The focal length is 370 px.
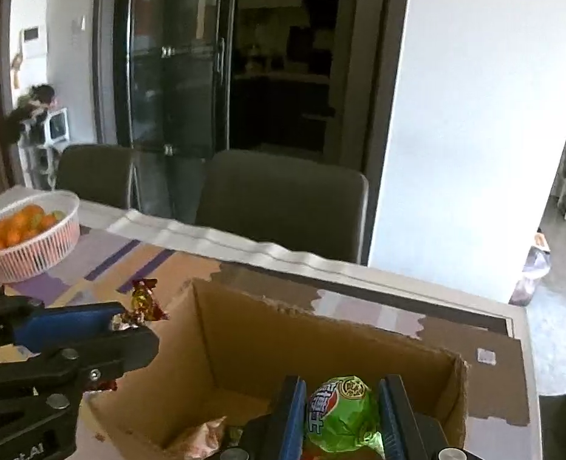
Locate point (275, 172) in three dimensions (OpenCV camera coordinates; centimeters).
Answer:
(-1.7, -11.7, 76.5)

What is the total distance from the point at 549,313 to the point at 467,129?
1197 millimetres

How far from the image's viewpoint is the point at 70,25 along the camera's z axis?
165.4cm

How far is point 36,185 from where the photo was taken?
6.516 ft

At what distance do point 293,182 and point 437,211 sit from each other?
72.6 centimetres

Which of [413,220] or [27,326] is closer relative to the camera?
[27,326]

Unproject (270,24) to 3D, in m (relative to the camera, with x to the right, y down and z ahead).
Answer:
(-0.196, -2.061, 3.359)

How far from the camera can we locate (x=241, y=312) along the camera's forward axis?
0.303 m

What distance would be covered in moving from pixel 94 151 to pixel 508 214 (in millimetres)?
1310

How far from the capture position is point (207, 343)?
344mm

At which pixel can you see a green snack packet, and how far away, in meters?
[344,414], 0.096 meters

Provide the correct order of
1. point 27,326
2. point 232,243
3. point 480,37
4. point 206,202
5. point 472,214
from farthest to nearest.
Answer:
point 472,214
point 480,37
point 206,202
point 232,243
point 27,326

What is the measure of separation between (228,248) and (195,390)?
0.334 meters

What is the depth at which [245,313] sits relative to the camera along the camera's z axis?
30.2 centimetres

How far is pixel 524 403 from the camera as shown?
34.5 centimetres

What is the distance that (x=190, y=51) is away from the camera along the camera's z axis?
5.139 ft

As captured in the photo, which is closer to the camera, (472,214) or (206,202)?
(206,202)

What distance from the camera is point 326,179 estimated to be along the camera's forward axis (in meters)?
0.727
